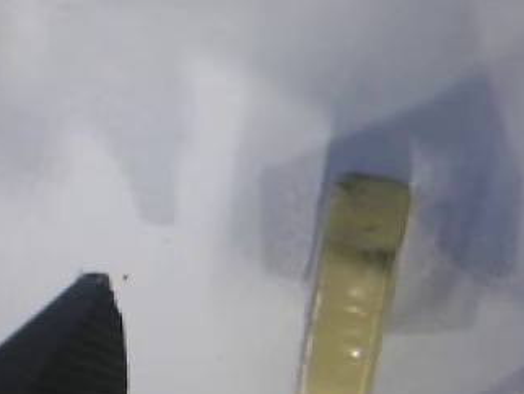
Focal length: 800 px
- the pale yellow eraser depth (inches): 4.6
